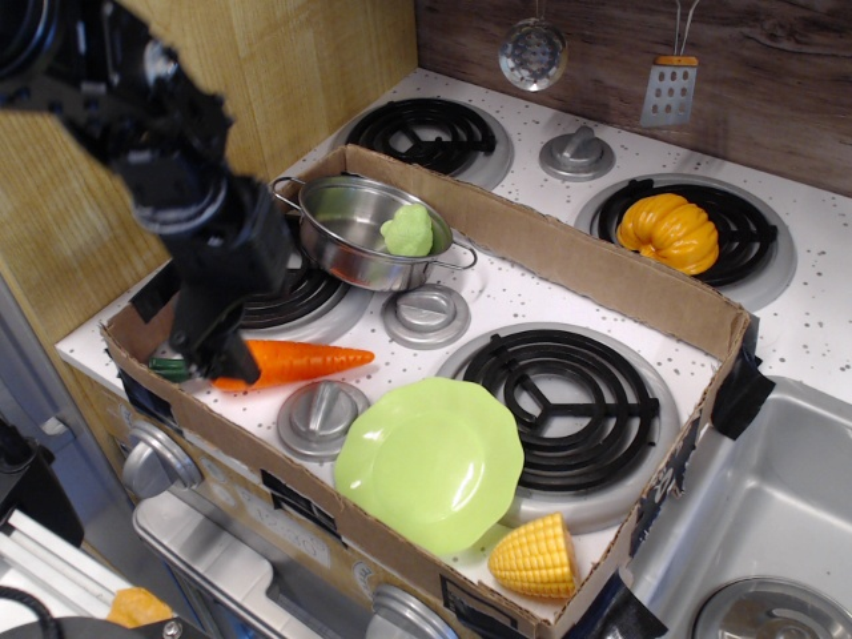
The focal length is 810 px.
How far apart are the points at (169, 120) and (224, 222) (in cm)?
4.5
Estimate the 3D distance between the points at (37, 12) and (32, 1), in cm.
0.3
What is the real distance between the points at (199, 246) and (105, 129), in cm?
6.0
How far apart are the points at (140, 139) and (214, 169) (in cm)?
3.2
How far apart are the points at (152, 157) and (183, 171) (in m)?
0.012
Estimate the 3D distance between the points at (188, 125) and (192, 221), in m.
0.046
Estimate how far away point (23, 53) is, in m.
0.207
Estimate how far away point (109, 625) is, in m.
0.271
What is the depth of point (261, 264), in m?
0.352
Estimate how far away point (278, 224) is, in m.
0.362
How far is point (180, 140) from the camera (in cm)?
31.2
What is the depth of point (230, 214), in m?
0.335
